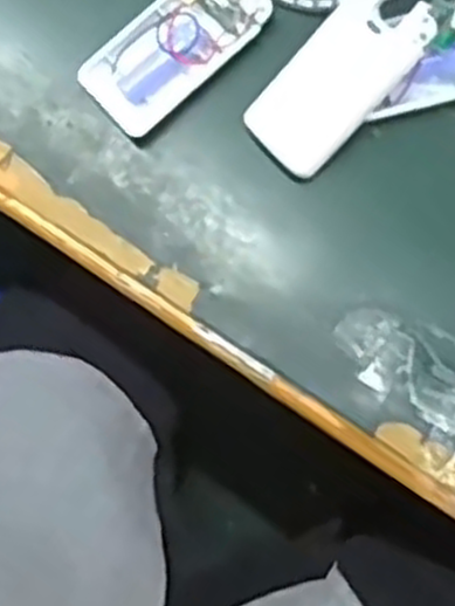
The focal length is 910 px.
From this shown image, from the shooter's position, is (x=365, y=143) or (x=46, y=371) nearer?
(x=365, y=143)

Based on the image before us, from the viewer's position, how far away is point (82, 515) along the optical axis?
0.527 m

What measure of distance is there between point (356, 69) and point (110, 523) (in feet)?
0.966

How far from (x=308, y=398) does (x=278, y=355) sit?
0.080ft

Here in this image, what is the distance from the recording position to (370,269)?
0.437 metres

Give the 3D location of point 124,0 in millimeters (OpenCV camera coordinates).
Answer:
(-52, -152, 449)

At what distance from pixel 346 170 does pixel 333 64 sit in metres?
0.054

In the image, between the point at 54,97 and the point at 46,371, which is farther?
the point at 46,371

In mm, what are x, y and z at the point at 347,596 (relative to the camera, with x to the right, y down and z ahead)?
(71, 172, 544)

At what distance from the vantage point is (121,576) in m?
0.524

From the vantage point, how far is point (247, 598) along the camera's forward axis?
556 mm

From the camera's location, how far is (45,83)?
45.1 cm

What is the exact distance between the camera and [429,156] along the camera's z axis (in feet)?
1.443

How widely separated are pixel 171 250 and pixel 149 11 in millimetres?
118

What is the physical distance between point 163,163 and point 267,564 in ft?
0.912

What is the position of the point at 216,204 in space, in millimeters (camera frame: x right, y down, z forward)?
(-5, -49, 442)

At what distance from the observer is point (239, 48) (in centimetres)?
43.8

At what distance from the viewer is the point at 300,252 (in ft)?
1.444

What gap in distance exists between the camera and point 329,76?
415mm

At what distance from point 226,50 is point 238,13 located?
0.061 feet
